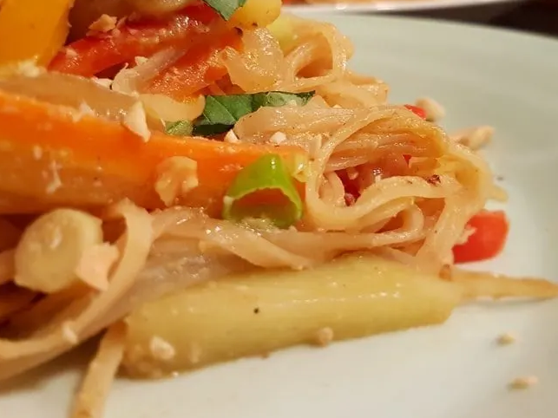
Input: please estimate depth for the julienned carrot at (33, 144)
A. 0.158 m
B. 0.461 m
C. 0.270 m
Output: A
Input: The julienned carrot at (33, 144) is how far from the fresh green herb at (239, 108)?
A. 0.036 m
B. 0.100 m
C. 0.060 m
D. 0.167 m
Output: A
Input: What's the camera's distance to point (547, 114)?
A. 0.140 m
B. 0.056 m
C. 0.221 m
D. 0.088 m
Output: C
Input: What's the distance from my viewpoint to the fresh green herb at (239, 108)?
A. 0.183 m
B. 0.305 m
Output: A
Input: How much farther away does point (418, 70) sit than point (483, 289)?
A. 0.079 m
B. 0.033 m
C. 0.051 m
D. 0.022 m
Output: A
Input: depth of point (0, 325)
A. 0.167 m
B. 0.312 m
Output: A
